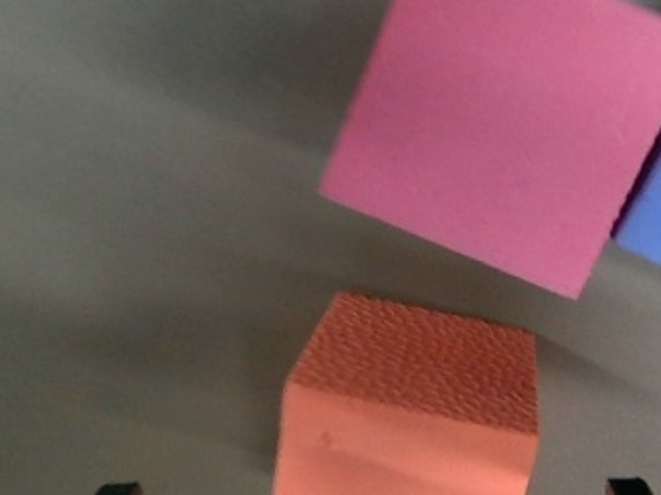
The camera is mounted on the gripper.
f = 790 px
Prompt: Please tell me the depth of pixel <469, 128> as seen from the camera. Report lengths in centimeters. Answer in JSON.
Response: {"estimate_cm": 15.5}

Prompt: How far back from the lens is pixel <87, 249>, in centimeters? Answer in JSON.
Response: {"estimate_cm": 24.6}

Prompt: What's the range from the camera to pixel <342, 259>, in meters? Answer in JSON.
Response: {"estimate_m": 0.230}

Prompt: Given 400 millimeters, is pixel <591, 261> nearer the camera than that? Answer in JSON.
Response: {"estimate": true}

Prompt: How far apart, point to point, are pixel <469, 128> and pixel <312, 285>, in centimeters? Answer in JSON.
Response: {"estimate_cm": 9.3}

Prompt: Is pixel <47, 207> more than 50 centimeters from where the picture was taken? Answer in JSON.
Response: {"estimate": false}

